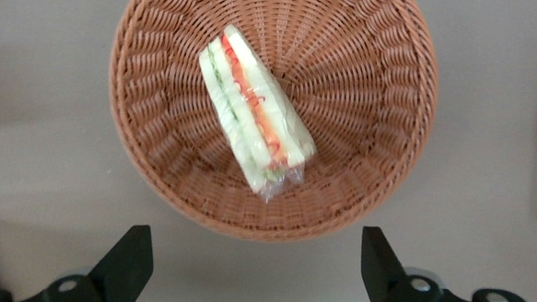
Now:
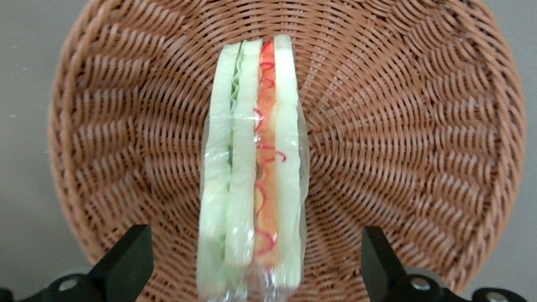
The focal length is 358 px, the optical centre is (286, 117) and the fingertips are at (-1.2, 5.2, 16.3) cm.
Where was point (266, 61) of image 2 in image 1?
[227, 48]
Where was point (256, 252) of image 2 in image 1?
[272, 155]
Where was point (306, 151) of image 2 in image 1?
[277, 89]
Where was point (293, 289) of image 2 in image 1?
[302, 164]
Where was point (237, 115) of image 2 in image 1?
[226, 90]
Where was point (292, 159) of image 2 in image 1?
[268, 97]
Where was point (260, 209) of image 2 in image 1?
[264, 133]
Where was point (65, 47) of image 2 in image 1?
[110, 86]
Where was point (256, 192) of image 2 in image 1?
[258, 126]
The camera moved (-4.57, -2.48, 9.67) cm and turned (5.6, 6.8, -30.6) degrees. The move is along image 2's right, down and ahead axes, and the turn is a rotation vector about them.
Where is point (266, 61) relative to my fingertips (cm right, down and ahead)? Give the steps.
Same point in image 1: (227, 48)
Lens distortion: small
Corrected for the turn = (227, 48) rotated by (-5.6, -6.8, 30.6) degrees = (221, 50)
Disparity in x = 221 - 266 = -45 px
Pixels from centre = 221 - 286 = -65 px
Depth = (focal length · move right - pixels from centre · move ahead) / disparity = (358 · (-4.57) - (-65) · 9.67) / (-45) = (-1636.06 - (-628.55)) / (-45) = -1007.51 / (-45) = 22.4 cm
Right of the camera = (x - centre x) · depth / focal length = (266 - 286) · 22.4 / 358 = -1.3 cm
Down from the camera = (y - centre y) · depth / focal length = (61 - 117) · 22.4 / 358 = -3.5 cm
From the fingertips = (right, down, depth) - fingertips = (-1.3, -3.5, 22.4) - (-1.2, 5.2, 16.3) = (-0.1, -8.7, 6.1) cm
Would closing now pinch that exact spot? no
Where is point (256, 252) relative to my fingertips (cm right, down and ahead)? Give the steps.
Same point in image 1: (272, 155)
Lens distortion: small
Corrected for the turn = (272, 155) rotated by (-5.6, -6.8, 30.6) degrees = (203, 166)
Disparity in y = 166 - 252 = -86 px
Pixels from centre = 166 - 117 = 49 px
Depth = (focal length · move down - pixels from centre · move ahead) / disparity = (358 · (-2.48) - 49 · 9.67) / (-86) = (-887.84 - 473.83) / (-86) = -1361.67 / (-86) = 15.8 cm
Right of the camera = (x - centre x) · depth / focal length = (256 - 286) · 15.8 / 358 = -1.3 cm
Down from the camera = (y - centre y) · depth / focal length = (252 - 117) · 15.8 / 358 = 6.0 cm
From the fingertips = (right, down, depth) - fingertips = (-1.3, 6.0, 15.8) - (-1.2, 5.2, 16.3) = (-0.1, 0.8, -0.5) cm
Would closing now pinch that exact spot? yes
